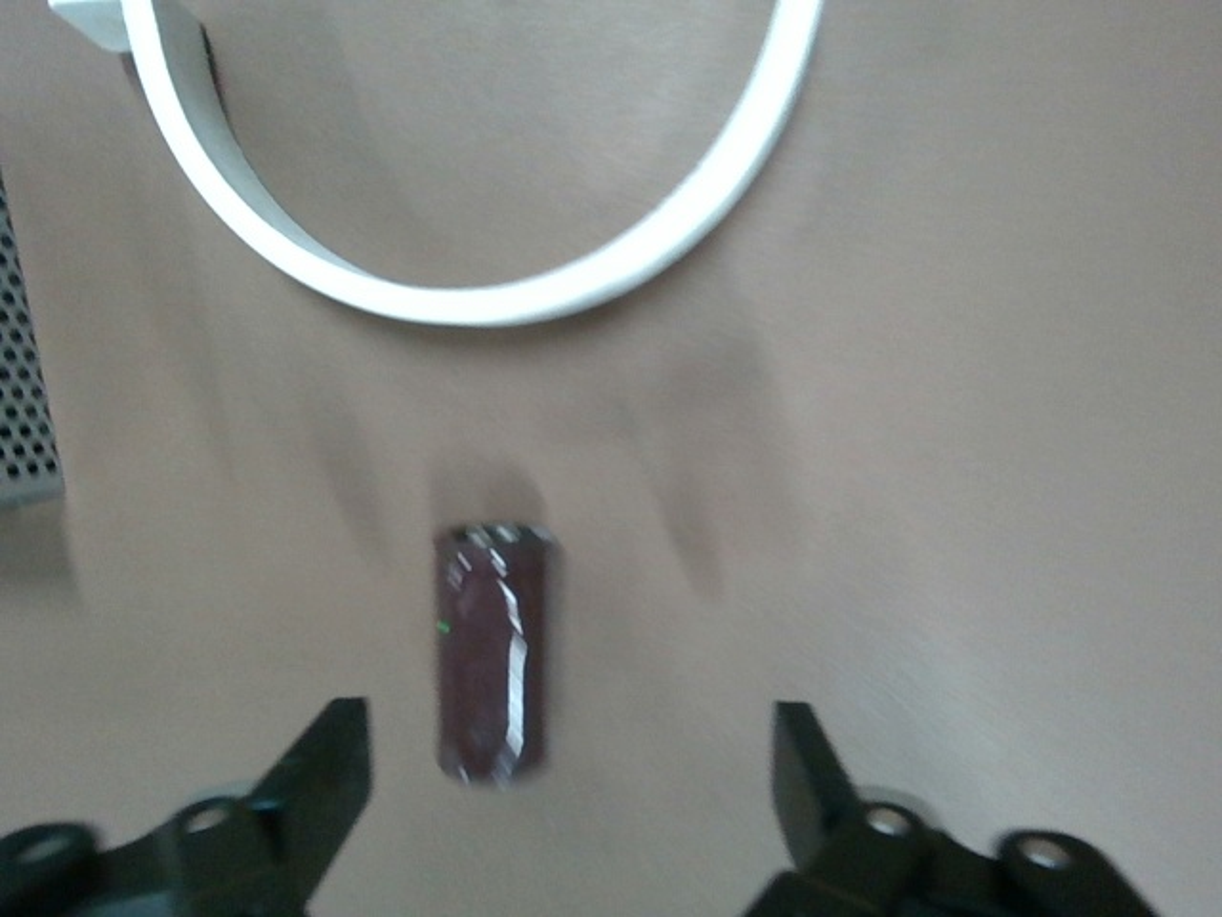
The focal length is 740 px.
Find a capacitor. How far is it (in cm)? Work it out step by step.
Location: (497, 652)
Edge pixels: (496, 524), (496, 784)
Apparent span = 784 - 524 = 260 px
Real span: about 6.5 cm
Depth = focal length * real span / apparent span = 740 * 6.5 / 260 = 18.5 cm
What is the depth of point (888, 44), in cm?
17.3
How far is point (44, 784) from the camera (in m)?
0.23
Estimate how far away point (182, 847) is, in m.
0.10
